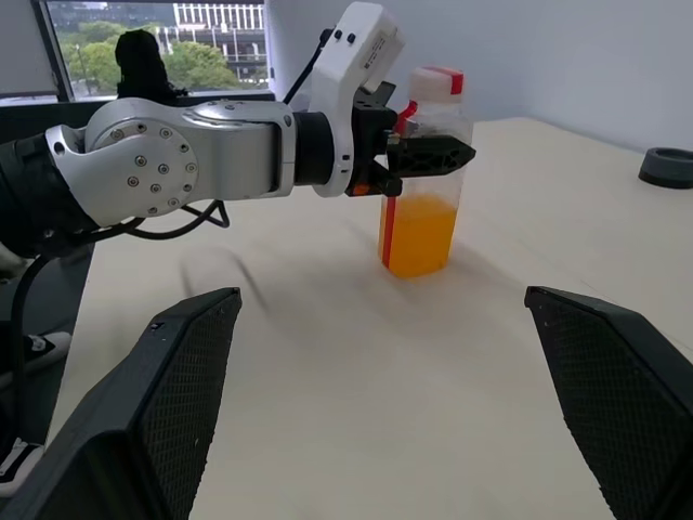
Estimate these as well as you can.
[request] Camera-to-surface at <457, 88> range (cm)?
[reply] 29.3
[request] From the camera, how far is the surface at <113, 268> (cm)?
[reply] 37.0
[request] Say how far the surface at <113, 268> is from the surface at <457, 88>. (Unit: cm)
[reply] 31.7
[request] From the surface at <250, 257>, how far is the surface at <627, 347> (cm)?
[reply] 34.4
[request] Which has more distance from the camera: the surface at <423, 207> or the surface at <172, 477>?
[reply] surface at <423, 207>
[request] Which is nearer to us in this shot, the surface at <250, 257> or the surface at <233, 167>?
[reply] surface at <233, 167>
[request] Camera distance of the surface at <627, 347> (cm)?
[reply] 6.9
